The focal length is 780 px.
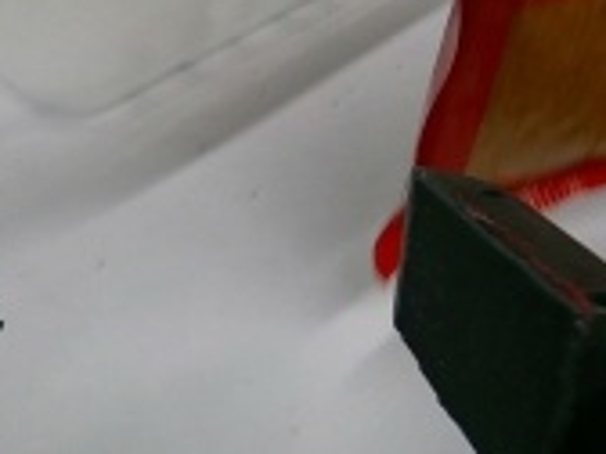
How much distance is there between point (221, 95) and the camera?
24.9 centimetres

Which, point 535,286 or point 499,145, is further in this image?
point 499,145

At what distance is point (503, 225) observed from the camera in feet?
0.30

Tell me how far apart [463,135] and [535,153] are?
0.02m

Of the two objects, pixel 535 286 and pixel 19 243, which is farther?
pixel 19 243

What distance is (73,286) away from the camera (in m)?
0.18

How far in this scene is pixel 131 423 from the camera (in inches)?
6.54

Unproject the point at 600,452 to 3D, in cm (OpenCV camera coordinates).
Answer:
(2.6, 2.0, 8.0)

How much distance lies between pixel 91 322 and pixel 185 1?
0.320 ft

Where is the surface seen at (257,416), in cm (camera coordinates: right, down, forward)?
(-1.1, 4.1, 17.6)

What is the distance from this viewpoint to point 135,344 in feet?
0.59

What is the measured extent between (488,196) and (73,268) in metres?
0.12

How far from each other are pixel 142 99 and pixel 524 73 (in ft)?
0.38

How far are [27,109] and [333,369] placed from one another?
4.51 inches

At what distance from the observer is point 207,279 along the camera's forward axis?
0.648 ft

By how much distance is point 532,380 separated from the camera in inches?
3.23

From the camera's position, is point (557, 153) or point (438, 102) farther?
point (557, 153)

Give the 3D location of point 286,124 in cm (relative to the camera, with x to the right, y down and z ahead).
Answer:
(-0.6, -3.2, 24.7)

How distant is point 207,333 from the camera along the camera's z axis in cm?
18.7

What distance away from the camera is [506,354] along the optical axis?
8.6 cm

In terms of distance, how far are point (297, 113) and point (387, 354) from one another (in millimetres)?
88

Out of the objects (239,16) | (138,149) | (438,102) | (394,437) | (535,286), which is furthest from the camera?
(239,16)

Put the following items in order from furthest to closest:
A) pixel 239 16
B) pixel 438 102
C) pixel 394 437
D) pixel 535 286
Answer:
pixel 239 16 → pixel 394 437 → pixel 438 102 → pixel 535 286
